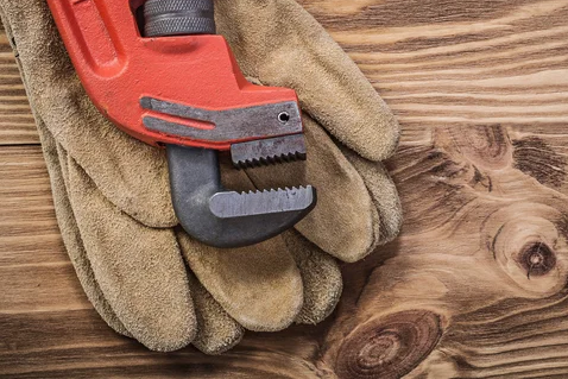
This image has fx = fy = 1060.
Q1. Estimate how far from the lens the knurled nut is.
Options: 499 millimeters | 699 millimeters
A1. 499 millimeters

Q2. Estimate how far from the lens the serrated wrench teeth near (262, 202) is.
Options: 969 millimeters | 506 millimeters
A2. 506 millimeters

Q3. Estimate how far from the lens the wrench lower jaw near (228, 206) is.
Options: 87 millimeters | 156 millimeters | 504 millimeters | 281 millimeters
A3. 504 millimeters

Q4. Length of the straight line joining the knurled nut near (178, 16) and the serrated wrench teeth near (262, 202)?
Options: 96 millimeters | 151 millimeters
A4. 96 millimeters

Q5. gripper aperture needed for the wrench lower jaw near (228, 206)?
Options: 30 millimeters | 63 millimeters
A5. 63 millimeters

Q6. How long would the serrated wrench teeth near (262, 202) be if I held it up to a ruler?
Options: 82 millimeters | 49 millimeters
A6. 49 millimeters

